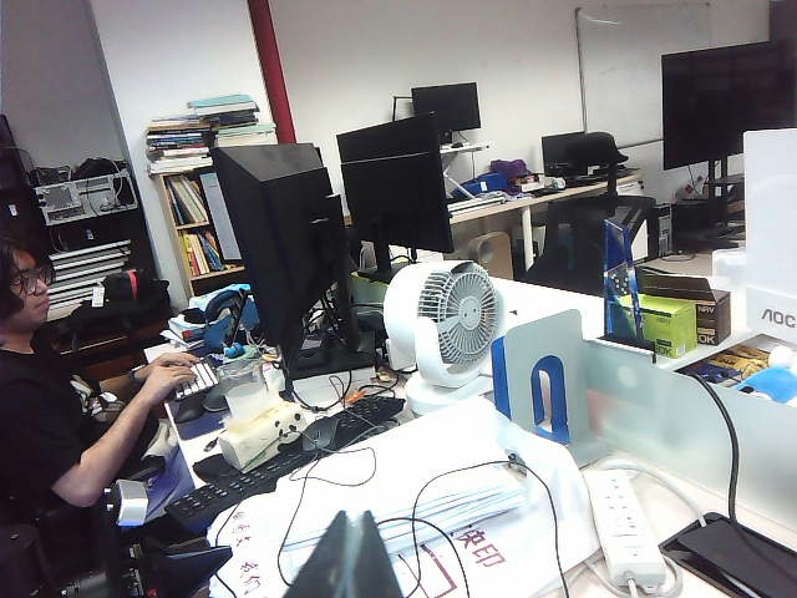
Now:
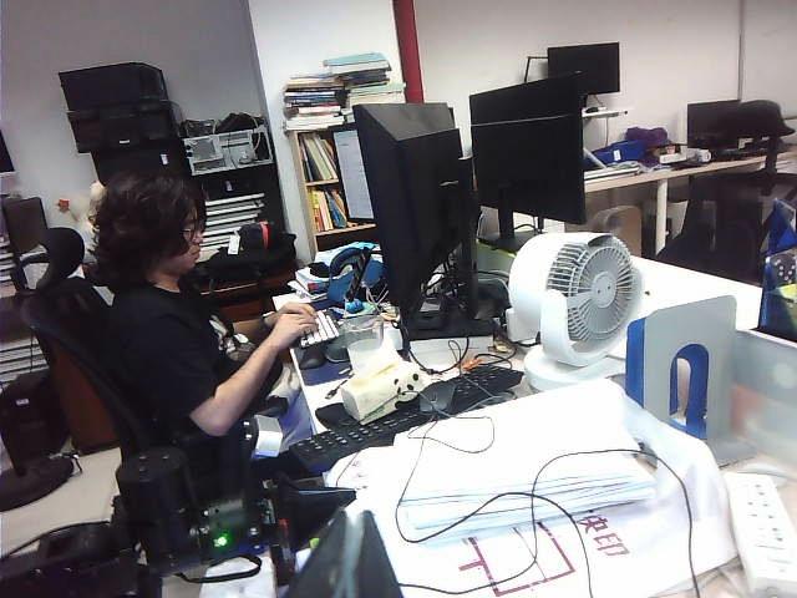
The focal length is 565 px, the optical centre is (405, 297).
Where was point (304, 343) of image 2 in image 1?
[180, 395]
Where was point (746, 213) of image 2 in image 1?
[595, 233]
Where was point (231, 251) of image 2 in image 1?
[95, 303]
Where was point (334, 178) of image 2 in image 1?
[206, 220]
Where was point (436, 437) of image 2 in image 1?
[319, 476]
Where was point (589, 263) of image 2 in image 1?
[454, 289]
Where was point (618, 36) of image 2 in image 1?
[474, 77]
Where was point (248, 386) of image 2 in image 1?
[118, 449]
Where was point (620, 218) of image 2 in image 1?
[492, 244]
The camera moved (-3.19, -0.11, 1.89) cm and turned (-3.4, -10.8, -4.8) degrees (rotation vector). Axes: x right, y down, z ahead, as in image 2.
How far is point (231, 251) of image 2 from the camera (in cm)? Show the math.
Match in image 1: (95, 303)
Lens distortion: small
With the camera's turn undone = (95, 303) rotated by (3.4, 10.8, 4.8) degrees = (223, 250)
Shift in x = 223 - 231 = -8 px, too small to triangulate
Estimated depth ≈ 279.5 cm
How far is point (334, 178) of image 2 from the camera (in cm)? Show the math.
Match in image 1: (206, 220)
Lens distortion: small
With the camera's turn undone = (206, 220) rotated by (3.4, 10.8, 4.8) degrees = (326, 178)
Shift in x = 326 - 334 = -8 px, too small to triangulate
Estimated depth ≈ 293.9 cm
